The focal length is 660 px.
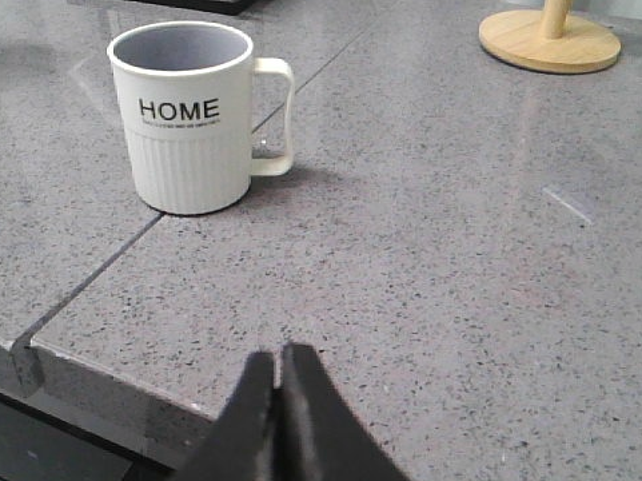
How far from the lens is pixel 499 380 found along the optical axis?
1.019 feet

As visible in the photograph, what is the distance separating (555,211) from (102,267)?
27.5 centimetres

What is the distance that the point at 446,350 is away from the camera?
32.3 cm

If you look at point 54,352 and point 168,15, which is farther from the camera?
point 168,15

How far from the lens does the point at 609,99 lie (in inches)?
21.53

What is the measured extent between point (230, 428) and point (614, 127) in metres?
0.493

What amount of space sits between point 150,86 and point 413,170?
7.56 inches

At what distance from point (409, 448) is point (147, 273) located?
0.168m

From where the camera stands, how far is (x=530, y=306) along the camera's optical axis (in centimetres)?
35.0

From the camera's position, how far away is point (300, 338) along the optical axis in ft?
1.069

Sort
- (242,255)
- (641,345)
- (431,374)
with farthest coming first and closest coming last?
1. (242,255)
2. (641,345)
3. (431,374)

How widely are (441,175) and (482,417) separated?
0.195 m

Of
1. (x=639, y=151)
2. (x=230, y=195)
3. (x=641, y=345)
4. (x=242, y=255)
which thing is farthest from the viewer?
(x=639, y=151)

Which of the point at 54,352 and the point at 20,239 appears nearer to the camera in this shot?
the point at 54,352

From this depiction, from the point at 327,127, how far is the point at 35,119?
22.6 centimetres

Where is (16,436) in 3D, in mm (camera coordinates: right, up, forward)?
(-199, -128, 427)

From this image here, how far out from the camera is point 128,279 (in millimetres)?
354

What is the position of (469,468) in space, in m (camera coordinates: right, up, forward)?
(0.059, -0.092, 0.274)

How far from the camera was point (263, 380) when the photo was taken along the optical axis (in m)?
0.100

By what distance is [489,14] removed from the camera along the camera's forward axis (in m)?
0.701

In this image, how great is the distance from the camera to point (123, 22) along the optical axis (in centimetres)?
66.4

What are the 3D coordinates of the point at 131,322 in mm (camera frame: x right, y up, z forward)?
(-96, -42, 329)

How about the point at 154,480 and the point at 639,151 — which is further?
the point at 639,151
